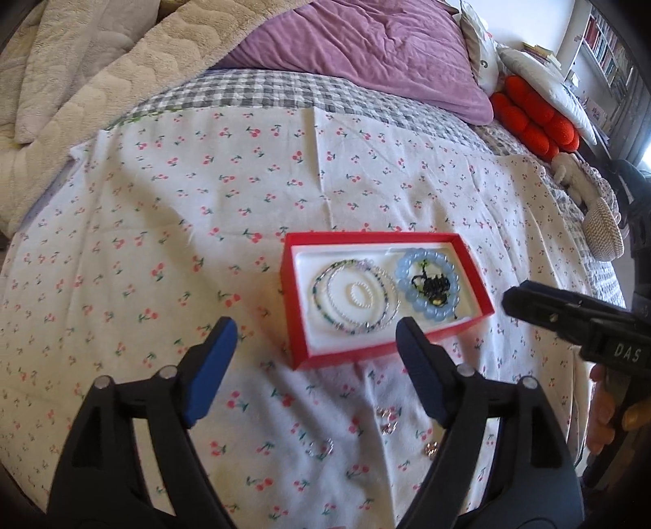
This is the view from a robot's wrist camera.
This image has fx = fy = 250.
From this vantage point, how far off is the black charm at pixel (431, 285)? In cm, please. around 18.9 cm
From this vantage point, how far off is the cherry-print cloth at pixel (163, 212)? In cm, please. around 20.9 cm
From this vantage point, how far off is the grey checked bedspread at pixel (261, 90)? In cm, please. around 32.0 cm
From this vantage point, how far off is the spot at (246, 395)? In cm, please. around 16.0 cm
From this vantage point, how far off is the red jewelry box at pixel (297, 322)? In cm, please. around 16.0 cm
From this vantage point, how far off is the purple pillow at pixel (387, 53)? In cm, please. around 42.9 cm
